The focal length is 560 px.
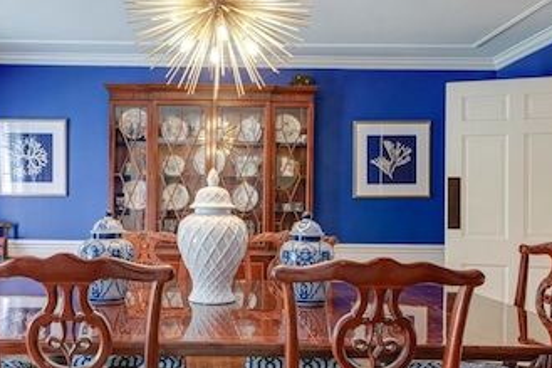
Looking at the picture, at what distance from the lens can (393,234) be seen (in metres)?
4.83

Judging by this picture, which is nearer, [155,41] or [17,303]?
[17,303]

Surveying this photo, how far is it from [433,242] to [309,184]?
1.23 meters

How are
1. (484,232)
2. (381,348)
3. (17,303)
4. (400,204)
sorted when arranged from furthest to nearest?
(400,204) → (484,232) → (17,303) → (381,348)

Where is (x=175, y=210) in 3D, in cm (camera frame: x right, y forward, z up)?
(-81, 438, -22)

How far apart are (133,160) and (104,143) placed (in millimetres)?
397

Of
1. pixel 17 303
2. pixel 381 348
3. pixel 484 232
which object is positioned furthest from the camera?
pixel 484 232

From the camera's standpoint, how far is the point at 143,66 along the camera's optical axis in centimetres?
467

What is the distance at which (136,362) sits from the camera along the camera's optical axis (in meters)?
2.21

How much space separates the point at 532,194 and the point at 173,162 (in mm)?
2621

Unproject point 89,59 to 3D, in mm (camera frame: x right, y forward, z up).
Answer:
(-1557, 4541, 1034)

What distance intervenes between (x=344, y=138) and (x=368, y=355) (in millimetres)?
3479

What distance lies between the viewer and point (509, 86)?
13.4 feet

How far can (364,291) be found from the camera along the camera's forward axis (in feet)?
4.41

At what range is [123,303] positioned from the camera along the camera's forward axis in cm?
199

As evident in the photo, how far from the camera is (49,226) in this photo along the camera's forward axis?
4518mm

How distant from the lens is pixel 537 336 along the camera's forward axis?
1.66m

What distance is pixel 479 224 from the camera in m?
4.12

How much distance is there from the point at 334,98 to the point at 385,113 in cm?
45

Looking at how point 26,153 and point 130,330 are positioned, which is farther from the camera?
point 26,153

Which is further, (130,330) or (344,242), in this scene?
(344,242)

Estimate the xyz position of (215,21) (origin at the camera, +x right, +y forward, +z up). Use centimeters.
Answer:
(-23, 211, 62)

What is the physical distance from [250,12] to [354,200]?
288cm
